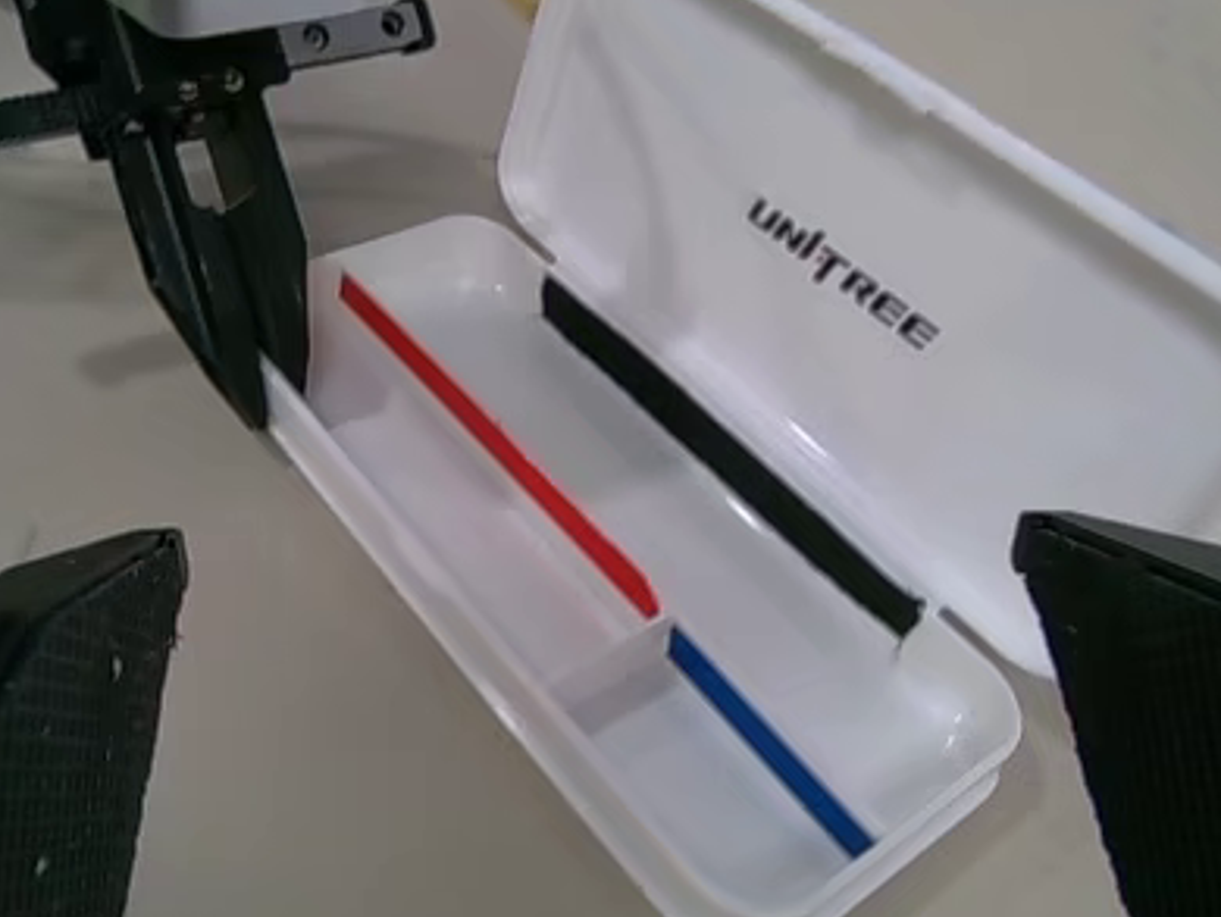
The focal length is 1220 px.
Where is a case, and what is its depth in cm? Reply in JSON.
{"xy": [696, 467], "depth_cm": 32.0}
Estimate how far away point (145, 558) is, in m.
0.09
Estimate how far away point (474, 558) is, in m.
0.29
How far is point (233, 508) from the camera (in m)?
0.28
